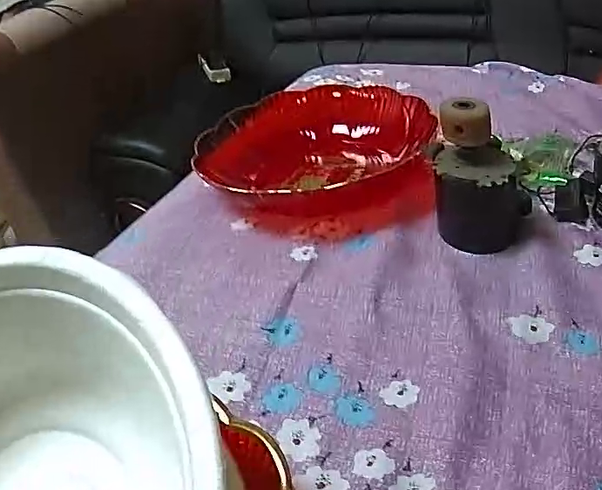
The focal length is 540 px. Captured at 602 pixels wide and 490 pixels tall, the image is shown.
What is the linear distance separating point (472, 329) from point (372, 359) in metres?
0.062

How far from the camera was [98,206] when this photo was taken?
4.762 feet

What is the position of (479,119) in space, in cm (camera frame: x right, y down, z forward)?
(11.6, -8.5, 32.7)

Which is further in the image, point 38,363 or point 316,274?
point 316,274

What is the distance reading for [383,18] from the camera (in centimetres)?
136.1

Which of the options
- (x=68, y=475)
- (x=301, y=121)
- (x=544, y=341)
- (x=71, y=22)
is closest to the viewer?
(x=68, y=475)

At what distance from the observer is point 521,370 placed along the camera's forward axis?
26.9 centimetres

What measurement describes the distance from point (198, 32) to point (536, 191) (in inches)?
61.82

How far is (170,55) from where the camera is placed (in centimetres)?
161.1

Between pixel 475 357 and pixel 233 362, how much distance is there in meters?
0.141

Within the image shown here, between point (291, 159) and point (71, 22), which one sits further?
point (71, 22)

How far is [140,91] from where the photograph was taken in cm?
152.2

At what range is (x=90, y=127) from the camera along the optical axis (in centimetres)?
137.7

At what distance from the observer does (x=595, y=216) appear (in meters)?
0.360

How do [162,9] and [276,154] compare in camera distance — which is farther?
[162,9]

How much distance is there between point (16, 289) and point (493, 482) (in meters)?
0.215

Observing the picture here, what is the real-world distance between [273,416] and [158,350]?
172mm

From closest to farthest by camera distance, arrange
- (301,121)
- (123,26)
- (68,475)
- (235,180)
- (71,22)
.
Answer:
(68,475), (235,180), (301,121), (71,22), (123,26)

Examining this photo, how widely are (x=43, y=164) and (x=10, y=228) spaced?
0.280 metres

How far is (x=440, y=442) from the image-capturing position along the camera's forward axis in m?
0.243

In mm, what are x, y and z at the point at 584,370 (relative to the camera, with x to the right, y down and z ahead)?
(158, 55, 261)

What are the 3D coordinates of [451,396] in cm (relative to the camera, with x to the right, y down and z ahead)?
(8.0, 7.3, 26.3)

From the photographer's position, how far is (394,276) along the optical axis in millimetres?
342
